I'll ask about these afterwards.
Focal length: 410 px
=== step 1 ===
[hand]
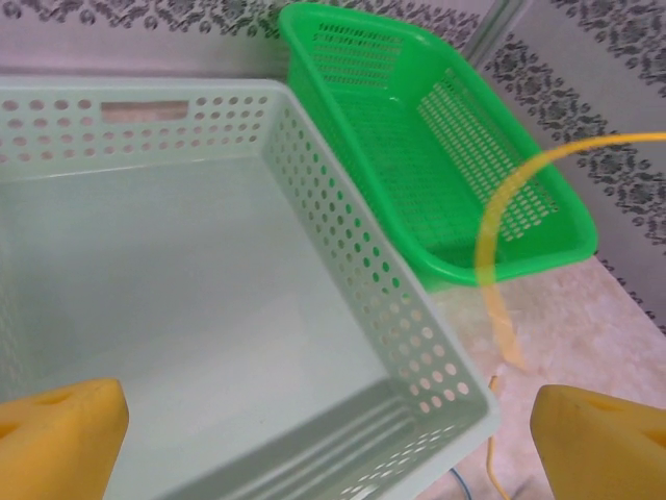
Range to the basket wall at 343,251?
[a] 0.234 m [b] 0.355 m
b
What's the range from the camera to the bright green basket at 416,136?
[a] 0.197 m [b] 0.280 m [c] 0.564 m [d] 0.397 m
c
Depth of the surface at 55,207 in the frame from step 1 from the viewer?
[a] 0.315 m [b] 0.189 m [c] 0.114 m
a
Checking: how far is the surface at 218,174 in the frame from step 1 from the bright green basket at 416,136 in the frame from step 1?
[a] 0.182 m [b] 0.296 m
b
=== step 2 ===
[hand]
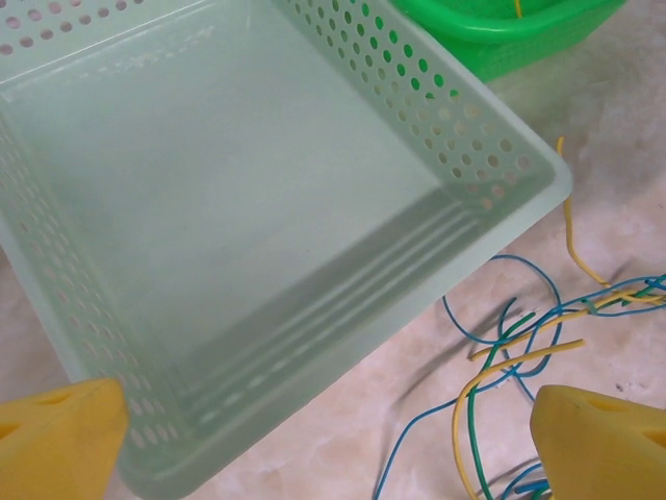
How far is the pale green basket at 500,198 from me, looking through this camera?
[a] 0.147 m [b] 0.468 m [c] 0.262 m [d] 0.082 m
c
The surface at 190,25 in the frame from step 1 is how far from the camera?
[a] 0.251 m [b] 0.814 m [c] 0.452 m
c
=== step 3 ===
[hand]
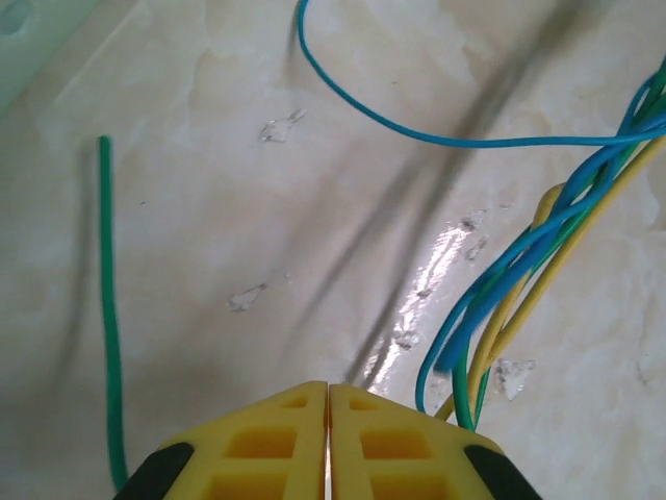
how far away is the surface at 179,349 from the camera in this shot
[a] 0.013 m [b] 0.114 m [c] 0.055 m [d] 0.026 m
b
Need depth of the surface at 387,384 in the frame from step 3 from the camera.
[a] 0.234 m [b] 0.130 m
b
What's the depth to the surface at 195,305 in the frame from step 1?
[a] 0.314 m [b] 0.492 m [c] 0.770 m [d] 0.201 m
a
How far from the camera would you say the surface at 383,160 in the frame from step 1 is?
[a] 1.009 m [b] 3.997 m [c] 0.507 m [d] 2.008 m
c
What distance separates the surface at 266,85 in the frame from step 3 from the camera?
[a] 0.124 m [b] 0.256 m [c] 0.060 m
a
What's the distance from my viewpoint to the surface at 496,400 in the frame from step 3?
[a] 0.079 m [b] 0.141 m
b
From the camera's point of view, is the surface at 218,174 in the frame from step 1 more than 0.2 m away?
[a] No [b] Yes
b
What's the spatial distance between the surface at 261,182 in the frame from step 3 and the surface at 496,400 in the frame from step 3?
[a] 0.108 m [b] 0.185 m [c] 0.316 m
a
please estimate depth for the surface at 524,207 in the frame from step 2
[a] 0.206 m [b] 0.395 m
a
